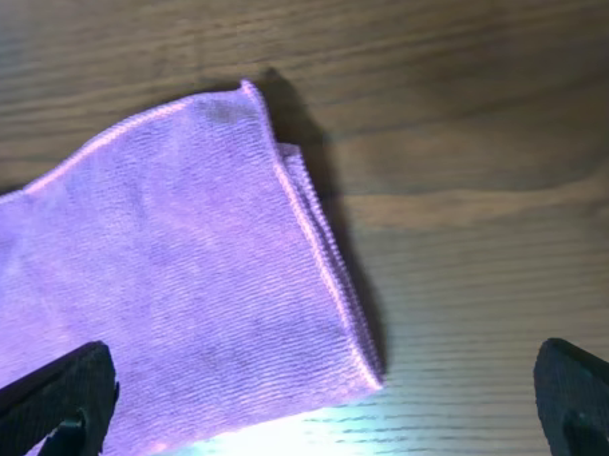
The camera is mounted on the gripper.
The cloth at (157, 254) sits 15.0 cm from the gripper's fingertips.
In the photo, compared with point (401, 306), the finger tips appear lower.
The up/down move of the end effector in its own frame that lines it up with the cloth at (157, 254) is 3.9 cm down.
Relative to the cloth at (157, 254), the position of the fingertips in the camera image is lower.
